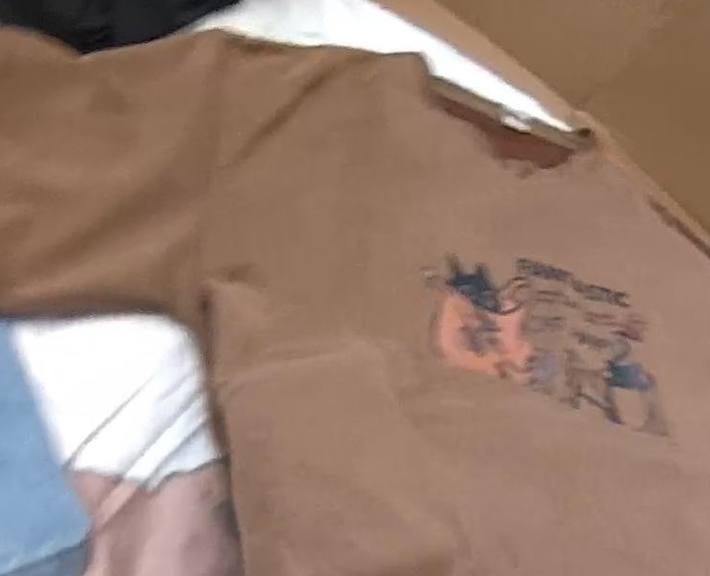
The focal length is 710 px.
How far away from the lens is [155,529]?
278 mm

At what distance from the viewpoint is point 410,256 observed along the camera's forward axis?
1.450ft

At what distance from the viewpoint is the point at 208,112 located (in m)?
0.414

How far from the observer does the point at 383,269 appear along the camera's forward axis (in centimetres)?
42.3

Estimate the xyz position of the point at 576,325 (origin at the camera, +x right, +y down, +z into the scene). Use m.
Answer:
(0.161, 0.021, 0.496)

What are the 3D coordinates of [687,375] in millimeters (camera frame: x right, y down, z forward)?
(277, 58, 537)

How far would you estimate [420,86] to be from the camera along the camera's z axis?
0.550 meters

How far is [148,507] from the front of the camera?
0.926ft

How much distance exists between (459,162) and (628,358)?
19.2cm

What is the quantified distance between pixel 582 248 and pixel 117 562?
17.01 inches

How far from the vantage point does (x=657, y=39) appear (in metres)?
0.670

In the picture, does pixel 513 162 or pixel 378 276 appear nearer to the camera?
pixel 378 276

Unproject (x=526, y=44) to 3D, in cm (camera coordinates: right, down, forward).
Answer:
(19.2, -27.9, 74.0)

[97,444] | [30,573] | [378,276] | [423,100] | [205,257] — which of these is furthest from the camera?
[423,100]

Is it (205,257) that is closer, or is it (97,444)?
(97,444)

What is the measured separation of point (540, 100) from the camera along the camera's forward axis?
734 mm

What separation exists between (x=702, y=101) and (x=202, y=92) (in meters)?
0.541

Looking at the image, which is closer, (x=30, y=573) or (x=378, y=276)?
(x=30, y=573)

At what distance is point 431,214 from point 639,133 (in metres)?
0.397

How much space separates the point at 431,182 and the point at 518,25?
1.146 ft

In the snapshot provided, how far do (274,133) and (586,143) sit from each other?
1.108ft

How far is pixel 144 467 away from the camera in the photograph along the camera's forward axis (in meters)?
0.291

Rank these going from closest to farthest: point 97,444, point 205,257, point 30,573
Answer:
point 30,573 < point 97,444 < point 205,257
